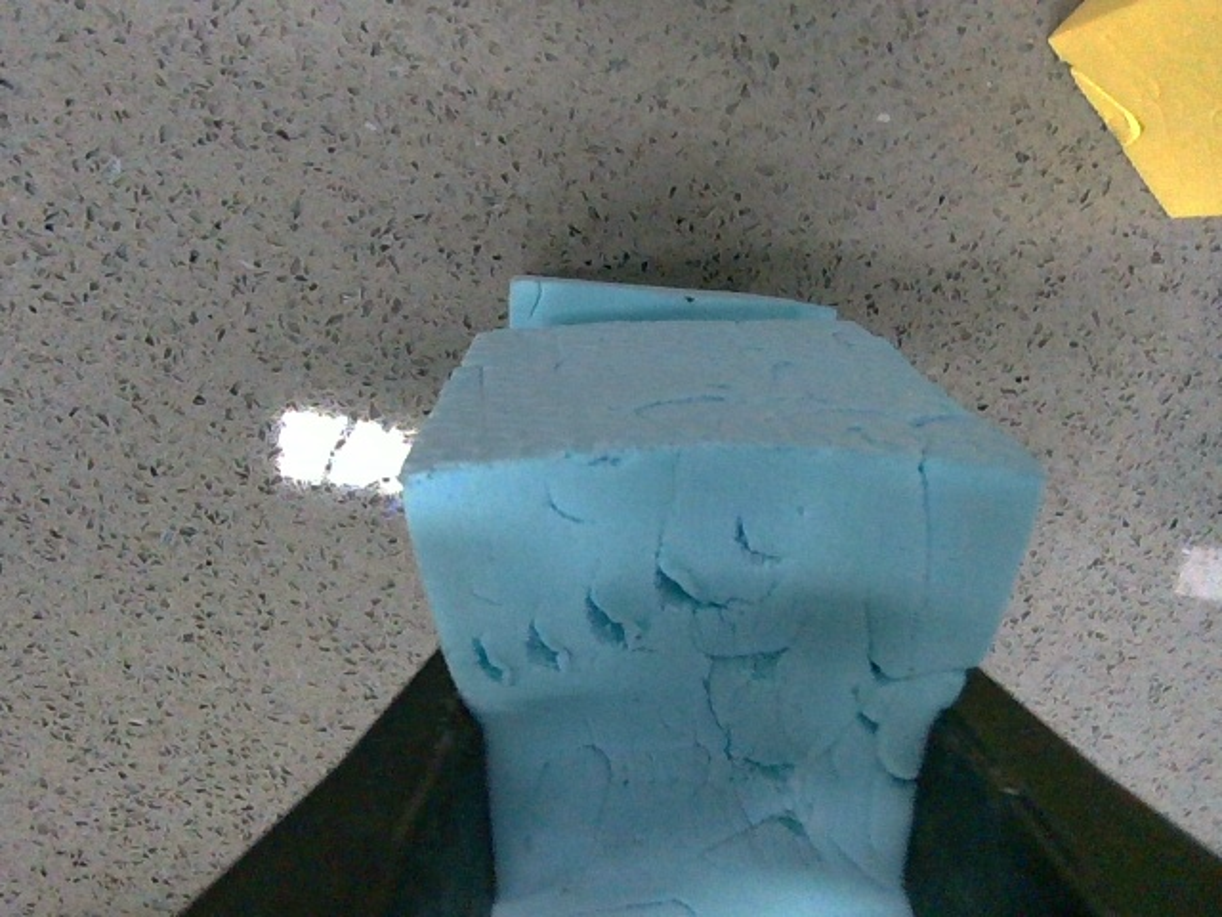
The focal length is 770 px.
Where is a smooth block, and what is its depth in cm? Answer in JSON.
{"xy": [718, 549], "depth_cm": 7.0}
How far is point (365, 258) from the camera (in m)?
0.180
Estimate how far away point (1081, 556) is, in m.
0.221
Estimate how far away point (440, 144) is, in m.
0.176
